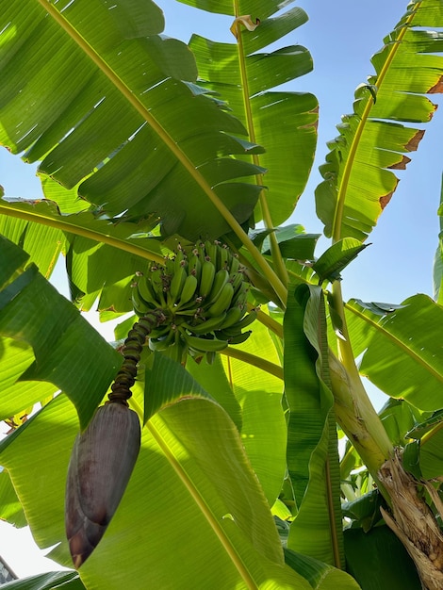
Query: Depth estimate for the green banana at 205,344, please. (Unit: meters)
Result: 1.936m.
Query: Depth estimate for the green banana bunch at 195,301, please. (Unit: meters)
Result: 1.921m.
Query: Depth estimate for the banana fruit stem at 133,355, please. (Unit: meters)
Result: 1.556m.
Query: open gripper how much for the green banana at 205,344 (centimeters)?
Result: That'd be about 3.2cm.
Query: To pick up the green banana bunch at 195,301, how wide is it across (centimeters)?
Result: roughly 30.3cm
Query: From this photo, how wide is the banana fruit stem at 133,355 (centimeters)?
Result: I'd estimate 3.9cm.
